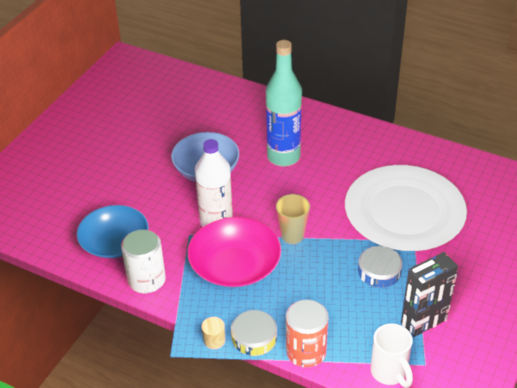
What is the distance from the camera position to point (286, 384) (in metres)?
2.58

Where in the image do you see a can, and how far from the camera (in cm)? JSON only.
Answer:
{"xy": [380, 267], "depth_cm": 177.2}

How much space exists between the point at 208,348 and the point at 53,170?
610 millimetres

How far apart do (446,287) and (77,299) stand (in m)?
1.32

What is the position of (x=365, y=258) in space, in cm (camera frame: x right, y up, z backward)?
(21.0, -12.6, -178.9)

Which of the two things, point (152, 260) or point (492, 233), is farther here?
point (492, 233)

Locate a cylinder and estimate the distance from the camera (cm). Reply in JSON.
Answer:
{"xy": [213, 332], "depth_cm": 165.6}

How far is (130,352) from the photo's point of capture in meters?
2.67

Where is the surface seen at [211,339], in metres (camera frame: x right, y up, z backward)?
(-0.086, -0.266, -1.664)

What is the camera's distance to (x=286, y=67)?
6.147ft

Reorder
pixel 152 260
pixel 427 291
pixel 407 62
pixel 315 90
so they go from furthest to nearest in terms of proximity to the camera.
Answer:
pixel 407 62 > pixel 315 90 > pixel 152 260 > pixel 427 291

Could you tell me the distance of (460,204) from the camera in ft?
6.30

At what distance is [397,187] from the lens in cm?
197.4

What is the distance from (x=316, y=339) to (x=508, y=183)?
0.65m

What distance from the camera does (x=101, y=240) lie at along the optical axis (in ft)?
6.16

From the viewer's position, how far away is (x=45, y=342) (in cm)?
254.0

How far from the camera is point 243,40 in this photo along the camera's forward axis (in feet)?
10.88

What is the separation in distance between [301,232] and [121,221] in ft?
1.24

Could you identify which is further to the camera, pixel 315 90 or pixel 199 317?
pixel 315 90
